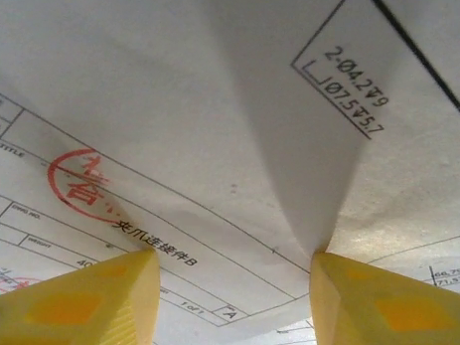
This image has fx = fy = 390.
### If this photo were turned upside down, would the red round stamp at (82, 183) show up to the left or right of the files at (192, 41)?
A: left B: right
B

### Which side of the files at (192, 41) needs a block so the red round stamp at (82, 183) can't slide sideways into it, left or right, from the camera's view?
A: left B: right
A

